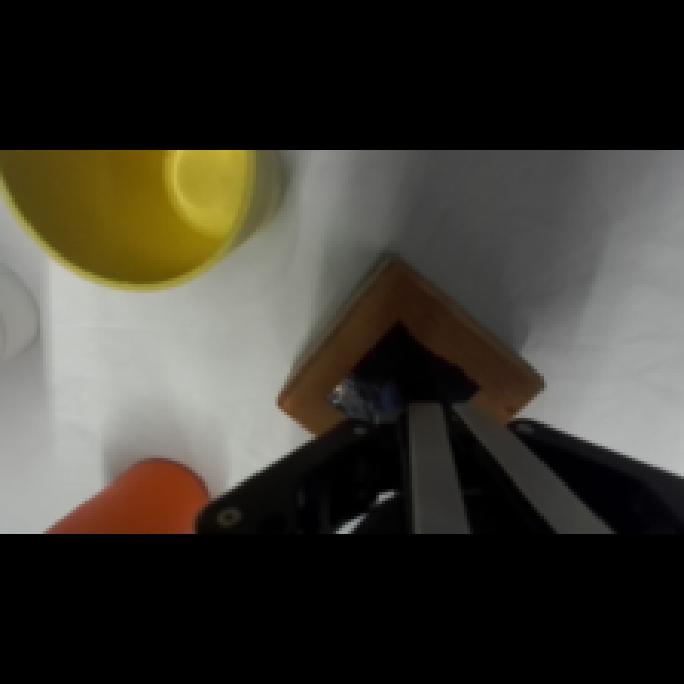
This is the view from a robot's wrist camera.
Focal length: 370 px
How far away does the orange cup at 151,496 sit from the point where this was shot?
Depth: 20.4 cm.

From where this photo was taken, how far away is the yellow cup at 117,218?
Looks like 15.3 cm.

